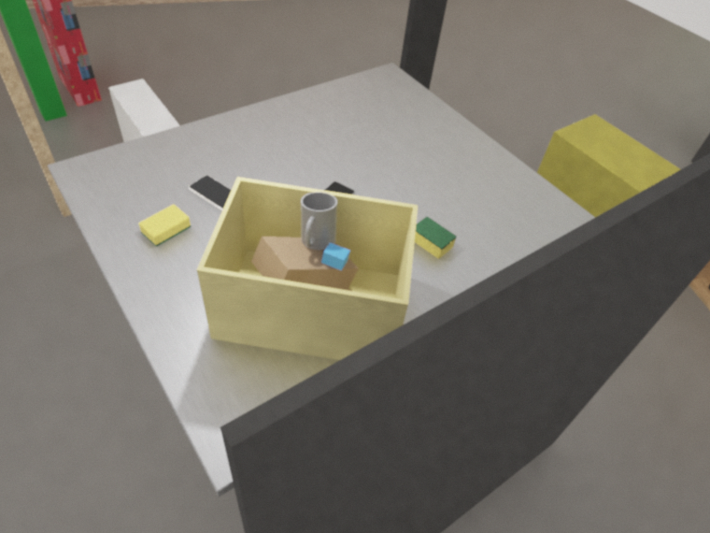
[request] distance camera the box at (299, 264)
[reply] 107.0 cm.
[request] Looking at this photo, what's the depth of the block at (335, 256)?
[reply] 109.2 cm.
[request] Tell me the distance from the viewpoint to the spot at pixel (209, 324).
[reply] 110.4 cm.
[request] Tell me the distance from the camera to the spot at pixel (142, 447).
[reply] 193.4 cm.
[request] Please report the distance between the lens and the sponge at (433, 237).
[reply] 133.5 cm.
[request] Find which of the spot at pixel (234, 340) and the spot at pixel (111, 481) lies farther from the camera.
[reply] The spot at pixel (111, 481).
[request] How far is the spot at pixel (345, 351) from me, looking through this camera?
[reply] 110.9 cm.
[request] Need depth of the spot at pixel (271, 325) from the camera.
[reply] 107.8 cm.
